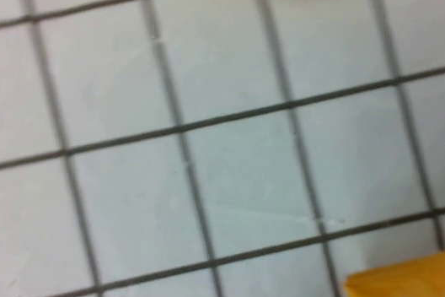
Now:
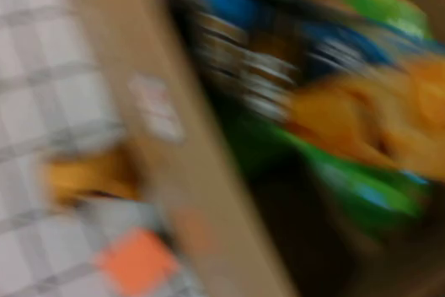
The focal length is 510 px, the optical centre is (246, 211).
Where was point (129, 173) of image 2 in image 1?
out of view
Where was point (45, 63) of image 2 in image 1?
out of view
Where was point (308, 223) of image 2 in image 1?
out of view
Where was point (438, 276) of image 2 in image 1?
out of view
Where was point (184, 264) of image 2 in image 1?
out of view
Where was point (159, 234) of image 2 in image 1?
out of view
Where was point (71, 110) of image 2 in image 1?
out of view
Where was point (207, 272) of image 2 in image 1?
out of view
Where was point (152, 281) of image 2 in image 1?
out of view
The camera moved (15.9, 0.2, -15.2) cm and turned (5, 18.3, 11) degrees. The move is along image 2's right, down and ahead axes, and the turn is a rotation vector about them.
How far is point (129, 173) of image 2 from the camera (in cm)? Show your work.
Same point in image 1: out of view, so can't triangulate
Depth by eye ≈ 36.5 cm
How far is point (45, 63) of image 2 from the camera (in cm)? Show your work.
Same point in image 1: out of view, so can't triangulate
Depth by eye ≈ 37.1 cm
